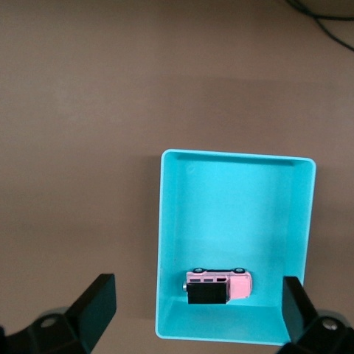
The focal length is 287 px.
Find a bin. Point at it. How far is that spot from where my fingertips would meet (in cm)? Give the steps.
Where the fingertips would meet: at (201, 282), depth ≈ 16.4 cm
Bin: at (233, 214), depth ≈ 55.8 cm
Ahead = object depth − fingertip depth = 55.8 − 16.4 = 39.4 cm
Right of the fingertips ≈ 3.7 cm
Down from the fingertips ≈ 1.1 cm
Total distance = √(ahead² + right² + down²) = √(39.4² + 3.7² + 1.1²) = 39.6 cm
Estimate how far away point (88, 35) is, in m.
0.521
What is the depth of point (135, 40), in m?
0.521
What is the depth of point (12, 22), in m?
0.518
